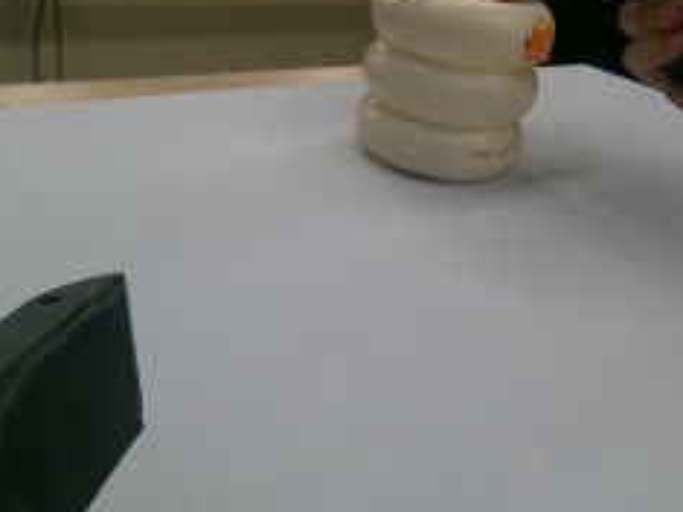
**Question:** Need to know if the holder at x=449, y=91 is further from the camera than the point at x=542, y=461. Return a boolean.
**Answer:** True

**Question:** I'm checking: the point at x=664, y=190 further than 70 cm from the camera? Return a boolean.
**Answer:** False

